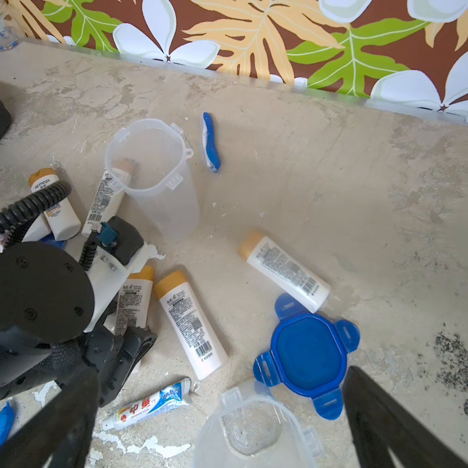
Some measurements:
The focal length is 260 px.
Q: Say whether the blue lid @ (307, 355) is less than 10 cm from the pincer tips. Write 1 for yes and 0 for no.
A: 0
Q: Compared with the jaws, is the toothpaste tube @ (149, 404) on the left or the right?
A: From what I can see, left.
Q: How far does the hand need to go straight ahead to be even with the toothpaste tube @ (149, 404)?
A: I'd say 4.7 in.
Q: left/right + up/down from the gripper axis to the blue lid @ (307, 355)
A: The alignment correction needed for the blue lid @ (307, 355) in the gripper's frame is 4.0 in to the right and 6.6 in down.
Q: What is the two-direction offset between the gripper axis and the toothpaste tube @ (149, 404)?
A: Move the gripper 3.1 in to the left and 7.9 in down.
